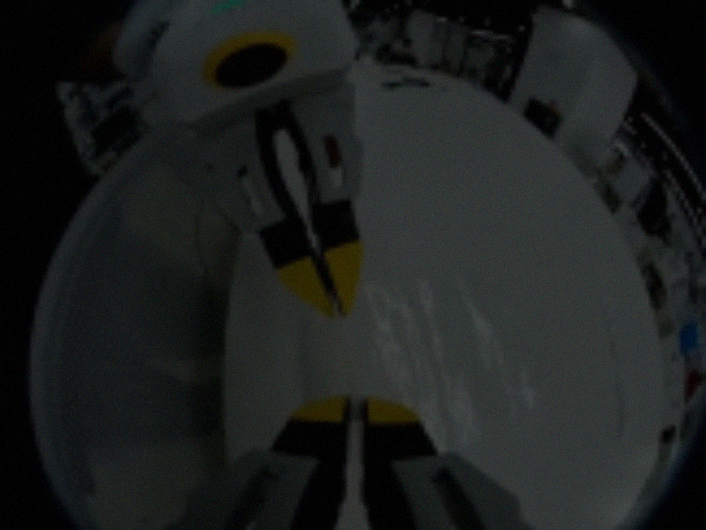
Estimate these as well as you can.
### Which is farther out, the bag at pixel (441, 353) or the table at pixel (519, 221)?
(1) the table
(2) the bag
(1) the table

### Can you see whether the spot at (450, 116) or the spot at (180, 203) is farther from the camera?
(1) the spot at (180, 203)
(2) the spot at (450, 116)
(2) the spot at (450, 116)

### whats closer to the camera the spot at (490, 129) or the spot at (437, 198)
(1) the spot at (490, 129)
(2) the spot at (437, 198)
(2) the spot at (437, 198)

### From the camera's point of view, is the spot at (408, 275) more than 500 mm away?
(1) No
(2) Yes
(1) No

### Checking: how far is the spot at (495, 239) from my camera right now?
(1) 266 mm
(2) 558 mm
(1) 266 mm

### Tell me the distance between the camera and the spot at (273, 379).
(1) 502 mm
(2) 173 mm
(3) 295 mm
(2) 173 mm

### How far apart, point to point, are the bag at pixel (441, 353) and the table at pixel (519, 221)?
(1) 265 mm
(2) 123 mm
(1) 265 mm

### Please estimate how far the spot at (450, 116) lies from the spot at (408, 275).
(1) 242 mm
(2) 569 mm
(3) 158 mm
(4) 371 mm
(2) 569 mm

